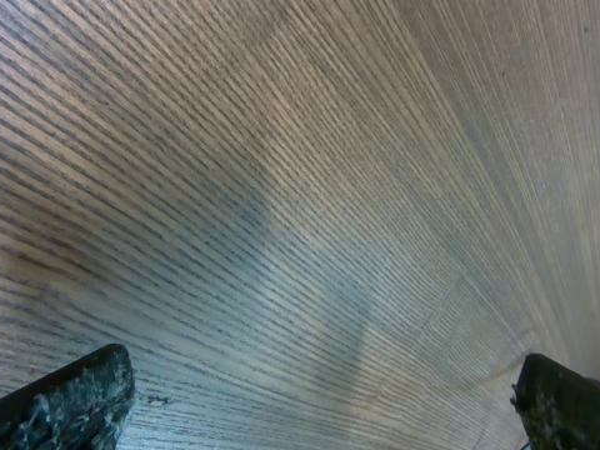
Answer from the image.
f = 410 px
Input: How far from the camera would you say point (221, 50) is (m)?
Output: 0.107m.
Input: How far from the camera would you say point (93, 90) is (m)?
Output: 0.095m.
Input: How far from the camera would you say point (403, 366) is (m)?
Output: 0.215m.
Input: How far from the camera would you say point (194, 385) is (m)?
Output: 0.139m.
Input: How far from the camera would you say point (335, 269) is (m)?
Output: 0.159m.
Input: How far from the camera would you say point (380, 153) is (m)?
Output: 0.152m.
